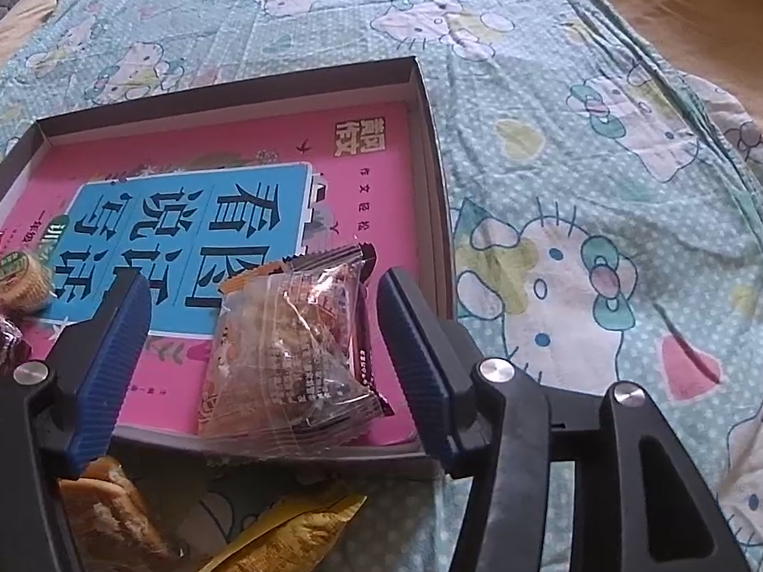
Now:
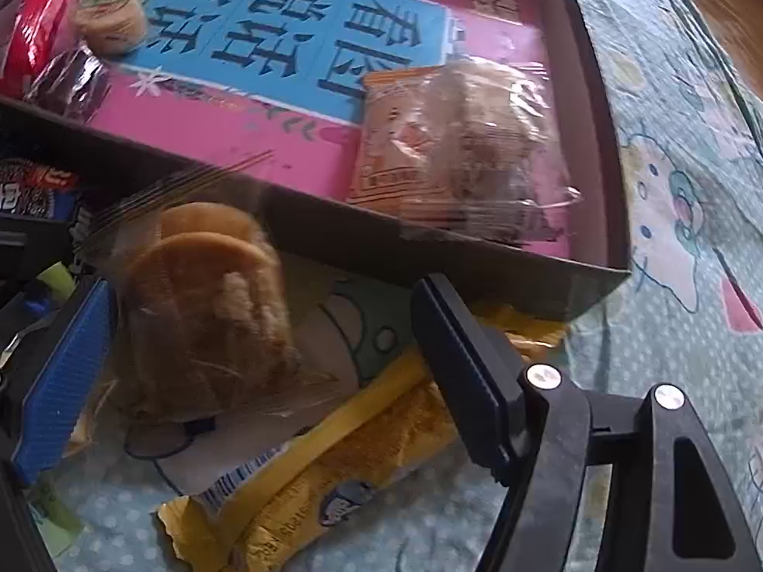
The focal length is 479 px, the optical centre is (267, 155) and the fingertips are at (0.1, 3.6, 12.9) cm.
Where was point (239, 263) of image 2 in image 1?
[100, 496]
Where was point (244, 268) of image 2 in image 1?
[104, 499]
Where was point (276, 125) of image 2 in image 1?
[153, 355]
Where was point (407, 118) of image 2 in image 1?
[232, 339]
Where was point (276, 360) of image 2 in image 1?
[155, 555]
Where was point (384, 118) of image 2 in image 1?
[220, 339]
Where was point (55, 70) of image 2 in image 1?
out of view
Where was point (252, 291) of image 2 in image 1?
[114, 514]
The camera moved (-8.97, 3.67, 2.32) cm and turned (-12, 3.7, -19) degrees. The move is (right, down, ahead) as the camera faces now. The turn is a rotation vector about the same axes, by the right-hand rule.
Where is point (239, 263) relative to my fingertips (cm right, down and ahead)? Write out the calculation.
Same point in image 1: (100, 496)
Lens distortion: too large to triangulate
Estimated depth ≈ 11.7 cm
Right of the camera = (x - centre x) × depth / focal length = (239 - 267) × 11.7 / 479 = -0.7 cm
Down from the camera = (y - centre y) × depth / focal length = (263 - 155) × 11.7 / 479 = 2.6 cm
Offset = (right, down, depth) - fingertips = (-0.7, 2.6, 11.7) - (0.1, 3.6, 12.9) = (-0.8, -1.0, -1.2) cm
Between the fingers? maybe
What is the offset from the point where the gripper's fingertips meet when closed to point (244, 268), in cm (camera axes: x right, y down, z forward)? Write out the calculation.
Same point in image 1: (104, 499)
Lens distortion: too large to triangulate
Estimated depth ≈ 11.7 cm
Right of the camera = (x - centre x) × depth / focal length = (244 - 267) × 11.7 / 479 = -0.6 cm
Down from the camera = (y - centre y) × depth / focal length = (268 - 155) × 11.7 / 479 = 2.8 cm
Offset = (right, down, depth) - fingertips = (-0.6, 2.8, 11.7) - (0.1, 3.6, 12.9) = (-0.7, -0.8, -1.2) cm
Between the fingers? maybe
